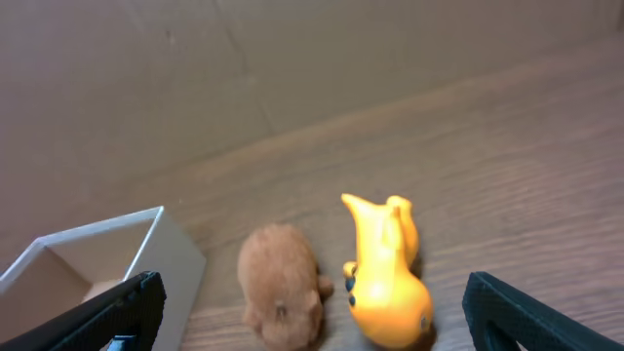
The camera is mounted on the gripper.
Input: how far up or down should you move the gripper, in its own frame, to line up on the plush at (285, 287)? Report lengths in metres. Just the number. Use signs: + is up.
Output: -0.123
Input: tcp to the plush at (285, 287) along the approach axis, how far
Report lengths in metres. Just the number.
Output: 0.128
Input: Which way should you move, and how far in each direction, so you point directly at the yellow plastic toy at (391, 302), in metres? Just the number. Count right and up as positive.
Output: (+0.061, -0.114)
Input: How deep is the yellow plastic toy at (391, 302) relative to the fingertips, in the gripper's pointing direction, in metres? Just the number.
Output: 0.103
